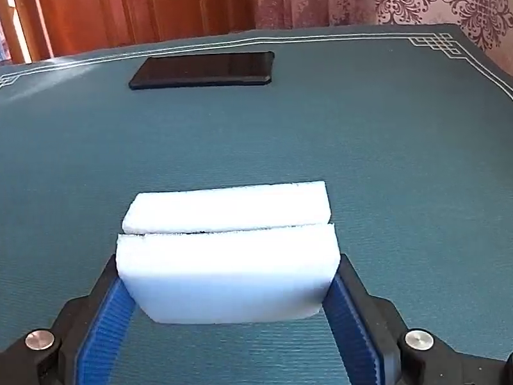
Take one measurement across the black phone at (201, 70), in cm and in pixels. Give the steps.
Actual size ~ 16.4 cm
Endpoints: (134, 73), (272, 68)
Size in pixels = sqrt((272 - 134)**2 + (73 - 68)**2) = 138 px
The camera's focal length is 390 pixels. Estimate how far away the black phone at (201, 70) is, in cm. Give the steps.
Depth = focal length * actual size / size in pixels = 390 * 16.4 / 138 = 46.3 cm
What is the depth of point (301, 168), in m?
0.296
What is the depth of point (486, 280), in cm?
19.0
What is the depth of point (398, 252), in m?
0.220
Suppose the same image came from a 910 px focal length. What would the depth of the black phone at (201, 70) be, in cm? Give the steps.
Depth = focal length * actual size / size in pixels = 910 * 16.4 / 138 = 108.1 cm
